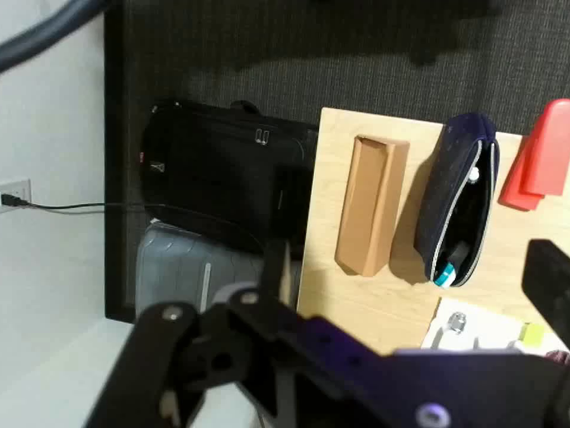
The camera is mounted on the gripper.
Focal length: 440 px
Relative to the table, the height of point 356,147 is 0.022 meters.
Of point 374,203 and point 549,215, point 549,215 is lower.
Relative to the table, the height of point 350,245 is 0.036 meters.
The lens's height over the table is 0.555 meters.
